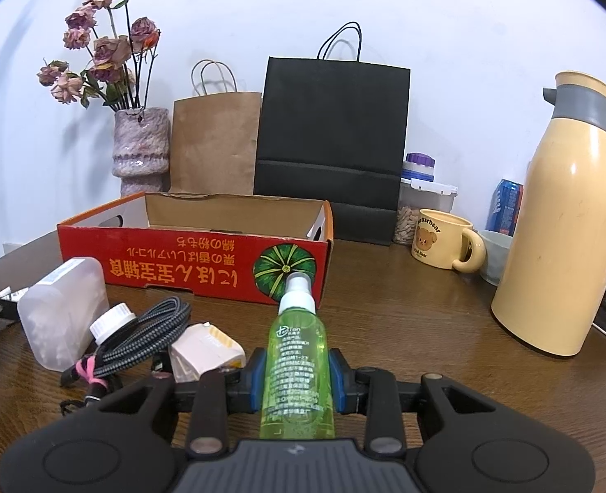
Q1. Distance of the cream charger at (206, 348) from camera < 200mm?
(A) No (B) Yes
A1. B

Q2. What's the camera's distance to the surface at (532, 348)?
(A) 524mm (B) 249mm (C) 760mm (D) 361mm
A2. B

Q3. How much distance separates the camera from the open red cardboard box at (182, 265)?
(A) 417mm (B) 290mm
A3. B

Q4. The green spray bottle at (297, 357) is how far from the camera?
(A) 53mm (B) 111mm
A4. B

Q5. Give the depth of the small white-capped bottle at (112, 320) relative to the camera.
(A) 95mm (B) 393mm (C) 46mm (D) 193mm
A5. D

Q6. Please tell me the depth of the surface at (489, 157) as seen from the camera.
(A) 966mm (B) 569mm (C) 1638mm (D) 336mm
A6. B

